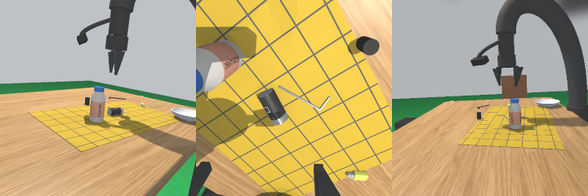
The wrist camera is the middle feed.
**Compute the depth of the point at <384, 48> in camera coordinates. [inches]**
Its depth is about 8.5 inches.

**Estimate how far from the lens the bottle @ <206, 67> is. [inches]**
The camera is 6.1 inches from the bottle @ <206, 67>.

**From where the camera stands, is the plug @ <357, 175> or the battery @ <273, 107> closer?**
The battery, by the look of it.

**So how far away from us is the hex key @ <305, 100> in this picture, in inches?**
It's about 10.0 inches away.

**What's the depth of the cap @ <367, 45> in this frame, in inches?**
Roughly 7.4 inches.

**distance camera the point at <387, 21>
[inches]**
8.0 inches or so.

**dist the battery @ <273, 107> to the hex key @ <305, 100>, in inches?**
Around 2.0 inches, point to point.

